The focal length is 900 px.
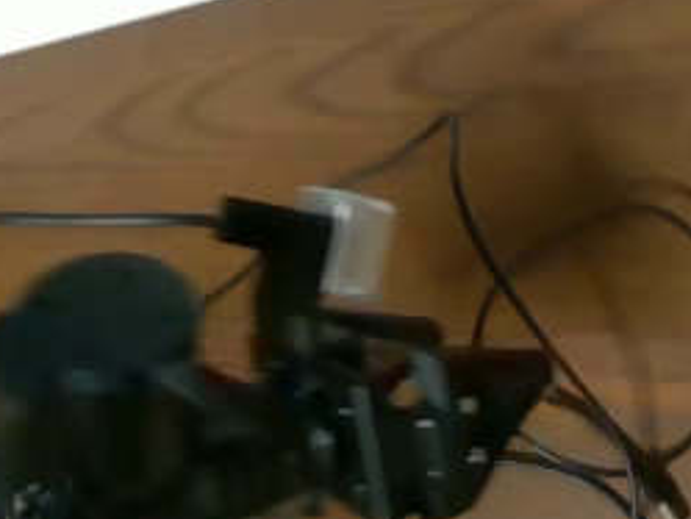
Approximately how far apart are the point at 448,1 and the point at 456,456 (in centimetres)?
38.8

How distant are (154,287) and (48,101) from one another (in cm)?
59.0

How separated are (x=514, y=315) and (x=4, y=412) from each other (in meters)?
0.345

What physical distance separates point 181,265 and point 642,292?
35.3cm

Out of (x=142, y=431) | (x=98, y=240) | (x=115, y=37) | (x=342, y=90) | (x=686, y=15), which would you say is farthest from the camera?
(x=115, y=37)

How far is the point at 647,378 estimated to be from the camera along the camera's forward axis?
1.647ft

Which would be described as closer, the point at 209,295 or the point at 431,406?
the point at 431,406

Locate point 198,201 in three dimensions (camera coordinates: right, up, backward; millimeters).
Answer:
(-113, 46, -714)

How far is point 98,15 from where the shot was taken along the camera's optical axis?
2.638 feet

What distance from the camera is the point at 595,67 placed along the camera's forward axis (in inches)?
22.30

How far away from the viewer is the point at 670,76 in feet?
1.767

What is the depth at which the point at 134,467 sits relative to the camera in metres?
0.300

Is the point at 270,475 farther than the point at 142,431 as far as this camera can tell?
Yes

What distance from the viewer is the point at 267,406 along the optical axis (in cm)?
35.6

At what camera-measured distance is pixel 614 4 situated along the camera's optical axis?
0.571 metres

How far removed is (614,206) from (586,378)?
0.105 m

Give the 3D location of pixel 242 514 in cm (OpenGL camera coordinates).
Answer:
(-3.7, -9.3, -34.0)

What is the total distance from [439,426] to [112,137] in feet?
1.700

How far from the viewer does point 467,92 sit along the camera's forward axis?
2.004 feet

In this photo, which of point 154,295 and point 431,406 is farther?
point 431,406

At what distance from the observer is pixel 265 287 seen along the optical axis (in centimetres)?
37.9

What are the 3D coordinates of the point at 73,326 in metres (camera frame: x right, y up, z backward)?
(-0.084, -0.020, -0.291)

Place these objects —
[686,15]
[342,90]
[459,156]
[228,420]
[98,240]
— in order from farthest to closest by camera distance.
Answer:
1. [98,240]
2. [342,90]
3. [459,156]
4. [686,15]
5. [228,420]
